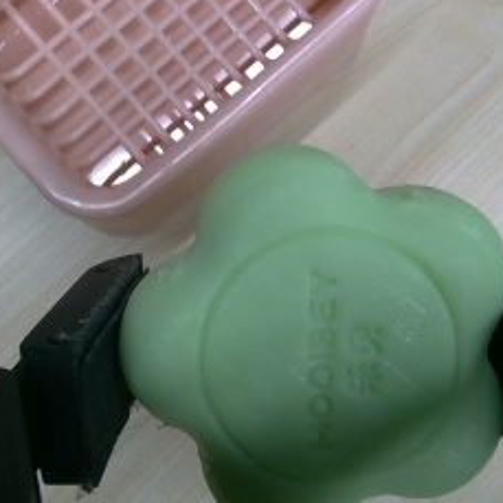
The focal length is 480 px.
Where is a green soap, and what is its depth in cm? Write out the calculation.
Pixel: (306, 328)
Opposite edges: (121, 331), (490, 331)
Span in pixels = 490 − 121 = 369 px
True span ≈ 5.9 cm
Depth = focal length × true span / span in pixels = 480 × 5.9 / 369 = 7.7 cm
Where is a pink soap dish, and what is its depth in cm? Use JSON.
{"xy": [126, 86], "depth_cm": 15.0}
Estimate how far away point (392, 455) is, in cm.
7.5
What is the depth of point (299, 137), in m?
0.165
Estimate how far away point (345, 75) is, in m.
0.167
